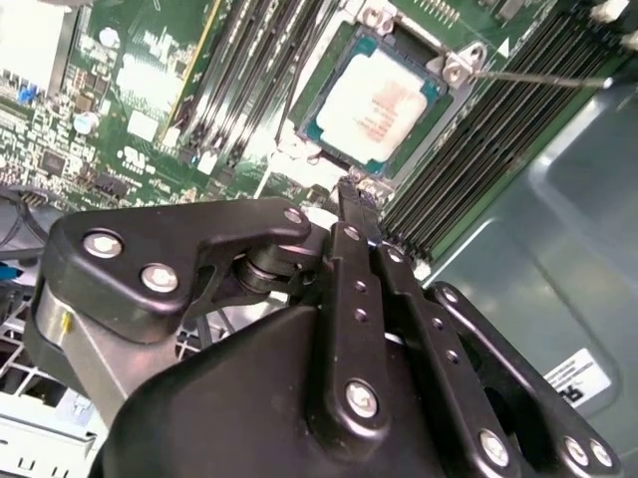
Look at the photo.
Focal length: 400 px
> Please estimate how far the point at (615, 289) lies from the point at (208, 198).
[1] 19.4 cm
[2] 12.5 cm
[1]
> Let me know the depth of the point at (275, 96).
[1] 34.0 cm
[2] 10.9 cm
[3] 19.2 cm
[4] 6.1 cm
[3]
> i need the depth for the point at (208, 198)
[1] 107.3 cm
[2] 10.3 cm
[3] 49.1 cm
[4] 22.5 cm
[4]
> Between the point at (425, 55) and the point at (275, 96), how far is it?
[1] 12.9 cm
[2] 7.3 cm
[2]
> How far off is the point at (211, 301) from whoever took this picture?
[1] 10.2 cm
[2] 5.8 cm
[1]
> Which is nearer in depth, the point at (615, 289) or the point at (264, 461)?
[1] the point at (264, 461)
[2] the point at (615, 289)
[1]
